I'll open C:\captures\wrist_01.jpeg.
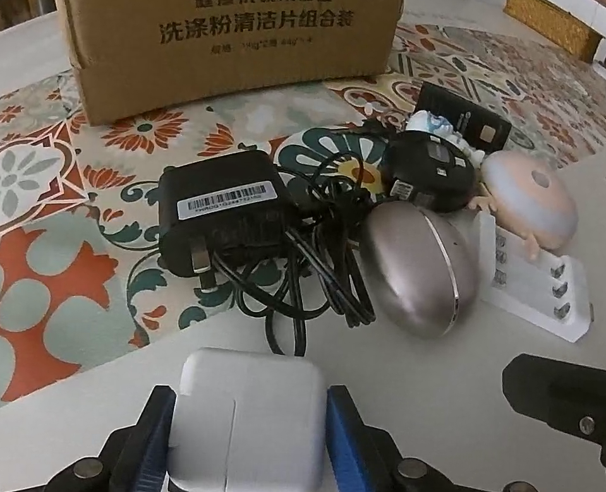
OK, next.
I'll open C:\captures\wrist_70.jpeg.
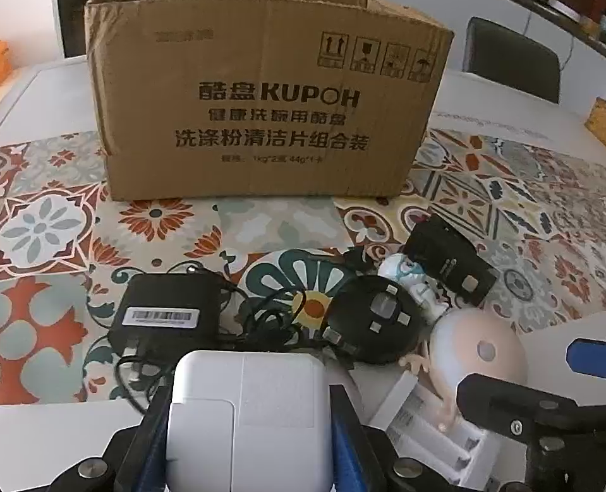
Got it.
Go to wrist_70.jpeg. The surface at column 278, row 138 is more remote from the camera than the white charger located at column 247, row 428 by 168 mm.
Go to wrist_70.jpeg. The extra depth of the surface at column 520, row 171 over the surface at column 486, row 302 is 178 mm.
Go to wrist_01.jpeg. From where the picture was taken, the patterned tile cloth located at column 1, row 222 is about 162 mm away.
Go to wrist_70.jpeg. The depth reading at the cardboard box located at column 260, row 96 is 229 mm.
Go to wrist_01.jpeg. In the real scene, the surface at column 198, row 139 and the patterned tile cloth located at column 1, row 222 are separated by 122 mm, point to point.
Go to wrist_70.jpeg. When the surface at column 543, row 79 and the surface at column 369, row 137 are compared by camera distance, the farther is the surface at column 543, row 79.
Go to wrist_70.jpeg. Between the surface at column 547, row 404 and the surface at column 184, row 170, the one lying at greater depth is the surface at column 184, row 170.
